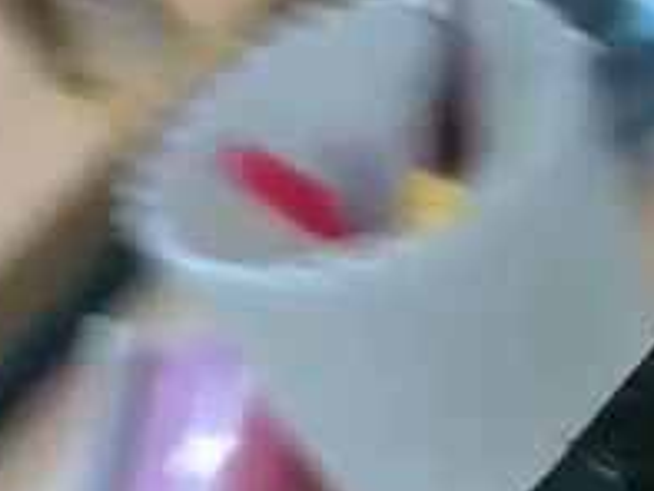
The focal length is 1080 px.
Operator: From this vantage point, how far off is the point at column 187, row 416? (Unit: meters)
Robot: 0.360 meters
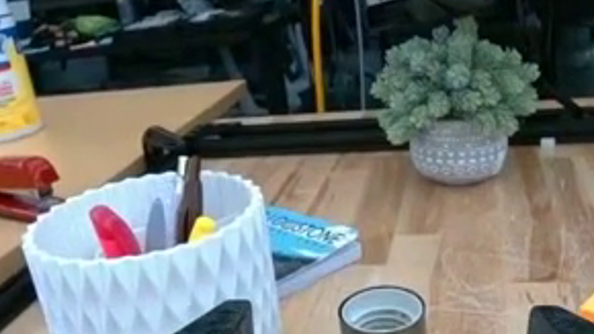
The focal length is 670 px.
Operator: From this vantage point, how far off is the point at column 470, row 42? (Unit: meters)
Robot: 0.590 meters
